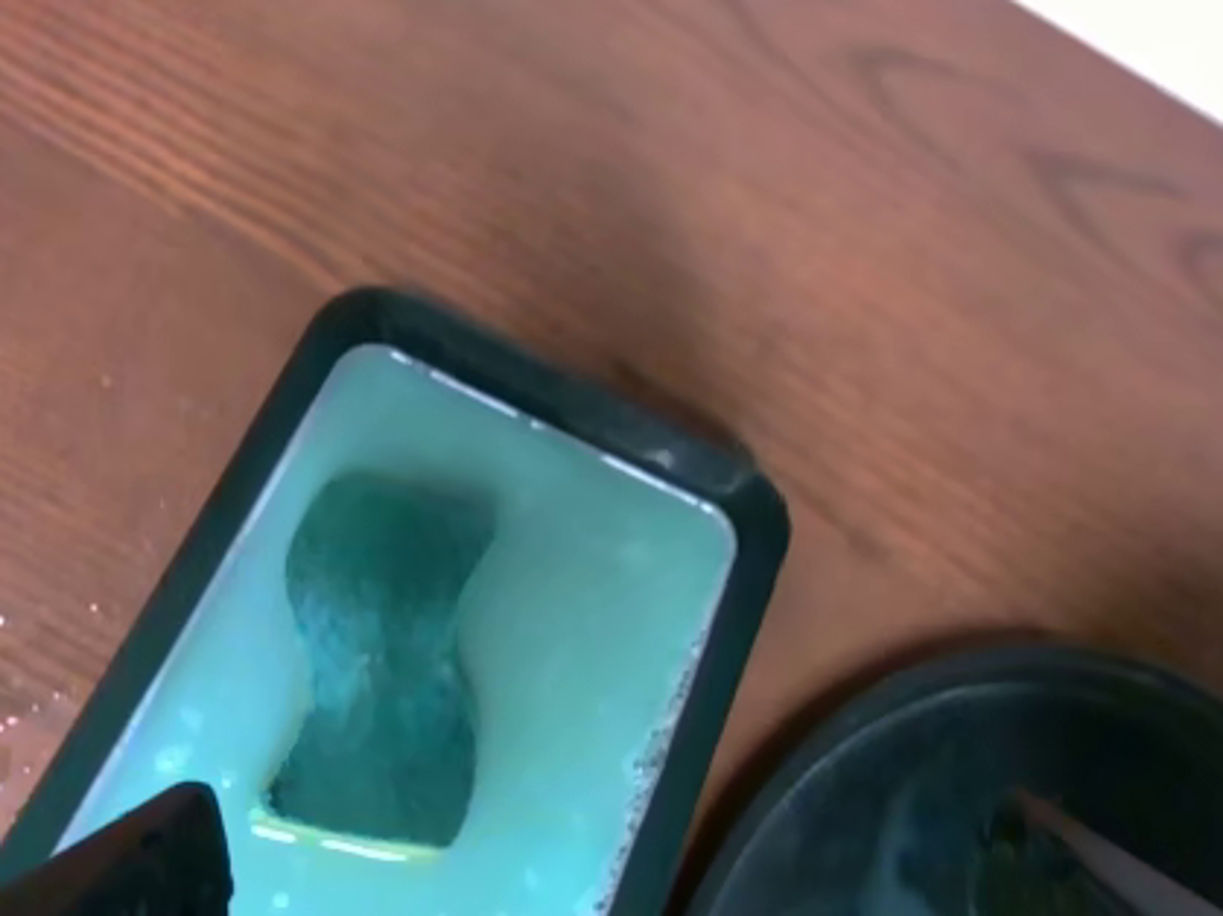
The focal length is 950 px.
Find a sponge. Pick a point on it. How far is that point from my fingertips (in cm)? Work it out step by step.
Where the fingertips would meet: at (592, 838), depth: about 9.5 cm
Sponge: at (375, 660), depth: about 31.3 cm
Forward = object depth - fingertip depth = 31.3 - 9.5 = 21.8 cm
Right of the fingertips: about -7.4 cm
Down from the fingertips: about 1.8 cm
Straight-line distance = sqrt(forward^2 + right^2 + down^2) = sqrt(21.8^2 + (-7.4)^2 + 1.8^2) = 23.1 cm
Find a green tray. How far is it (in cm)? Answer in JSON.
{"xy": [751, 544], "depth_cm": 37.9}
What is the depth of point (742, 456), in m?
0.401
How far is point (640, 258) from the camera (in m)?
0.413
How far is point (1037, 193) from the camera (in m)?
0.485
